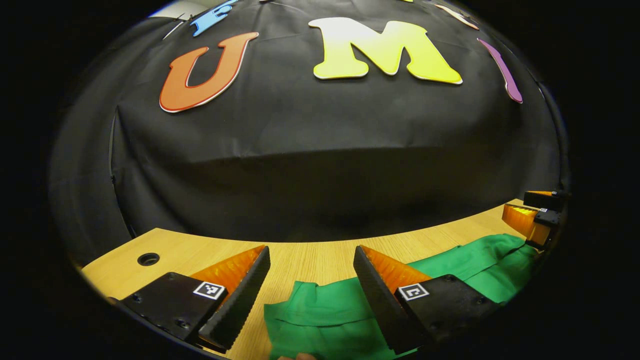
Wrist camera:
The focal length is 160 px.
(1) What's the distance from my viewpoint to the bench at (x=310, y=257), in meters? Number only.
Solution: 0.23
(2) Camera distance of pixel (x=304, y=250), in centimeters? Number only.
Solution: 25
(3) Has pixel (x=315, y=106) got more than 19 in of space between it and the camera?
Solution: No
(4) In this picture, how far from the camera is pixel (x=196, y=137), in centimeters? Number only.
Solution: 26
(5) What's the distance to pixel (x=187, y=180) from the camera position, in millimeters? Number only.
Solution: 276
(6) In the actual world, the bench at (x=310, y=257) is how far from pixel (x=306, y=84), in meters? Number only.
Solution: 0.34
